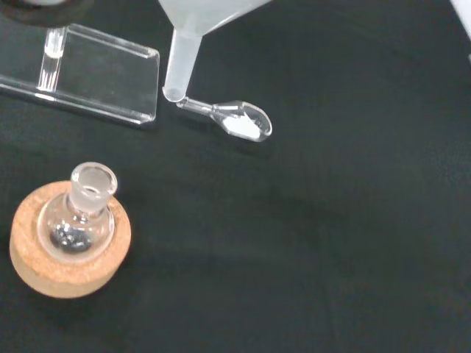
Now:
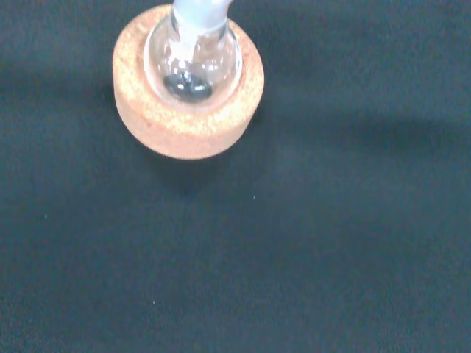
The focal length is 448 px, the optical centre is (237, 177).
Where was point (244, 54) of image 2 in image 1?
[117, 218]
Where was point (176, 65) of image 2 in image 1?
[63, 229]
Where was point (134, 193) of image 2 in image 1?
[18, 328]
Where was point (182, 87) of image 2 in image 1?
[66, 243]
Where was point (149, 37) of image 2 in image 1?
[44, 208]
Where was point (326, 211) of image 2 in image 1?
[176, 336]
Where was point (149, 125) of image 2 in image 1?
[37, 274]
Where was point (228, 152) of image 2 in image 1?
[100, 290]
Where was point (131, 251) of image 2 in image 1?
out of view
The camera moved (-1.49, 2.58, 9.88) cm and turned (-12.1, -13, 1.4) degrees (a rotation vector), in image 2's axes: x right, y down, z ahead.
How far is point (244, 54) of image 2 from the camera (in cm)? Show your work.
Match in image 1: (117, 218)
Lens distortion: small
Without the rotation = (117, 218) rotated by (12.1, 13, -1.4) degrees = (221, 124)
Disparity in y = 124 - 54 = 70 px
Pixels from centre = 124 - 177 = -53 px
Depth = (focal length * move down - pixels from centre * move ahead) / disparity = (448 * 2.58 - (-53) * 9.88) / 70 = (1155.84 - (-523.64)) / 70 = 1679.48 / 70 = 24.0 cm
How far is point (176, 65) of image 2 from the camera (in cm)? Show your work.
Match in image 1: (63, 229)
Lens distortion: small
Without the rotation = (63, 229) rotated by (12.1, 13, -1.4) degrees = (173, 136)
Disparity in y = 136 - 65 = 71 px
Pixels from centre = 136 - 177 = -41 px
Depth = (focal length * move down - pixels from centre * move ahead) / disparity = (448 * 2.58 - (-41) * 9.88) / 71 = (1155.84 - (-405.08)) / 71 = 1560.92 / 71 = 22.0 cm
